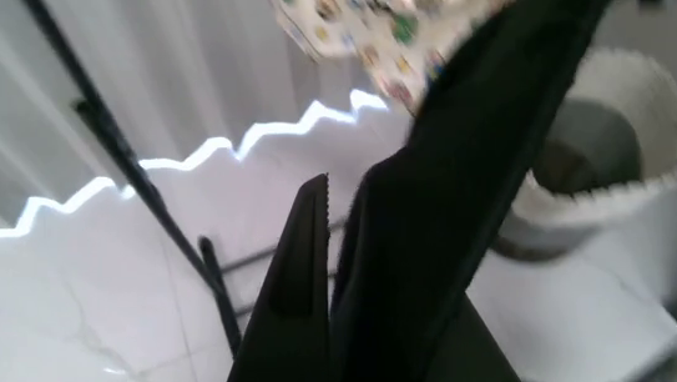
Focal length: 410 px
The camera's distance to the surface at <172, 43> comes out to 1.14 m.
The straight-line distance between the surface at <10, 356> and the surface at <51, 81> is 0.74 m.
Measured from the camera, the surface at <10, 356> is 0.98 m away.
